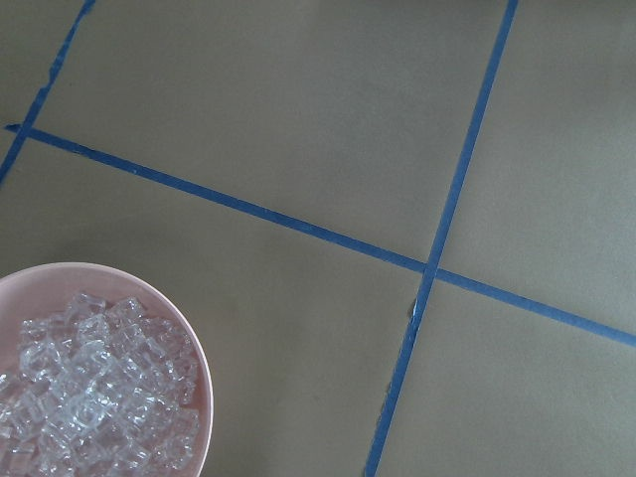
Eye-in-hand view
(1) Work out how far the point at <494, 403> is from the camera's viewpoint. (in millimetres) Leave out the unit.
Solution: 408
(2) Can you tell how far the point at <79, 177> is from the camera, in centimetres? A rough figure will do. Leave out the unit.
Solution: 43
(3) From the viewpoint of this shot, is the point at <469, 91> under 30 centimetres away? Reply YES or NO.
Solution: NO
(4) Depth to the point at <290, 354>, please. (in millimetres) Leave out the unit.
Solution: 408
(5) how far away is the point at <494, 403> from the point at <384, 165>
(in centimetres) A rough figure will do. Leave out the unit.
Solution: 24
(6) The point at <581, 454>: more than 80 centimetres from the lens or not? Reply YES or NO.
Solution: NO
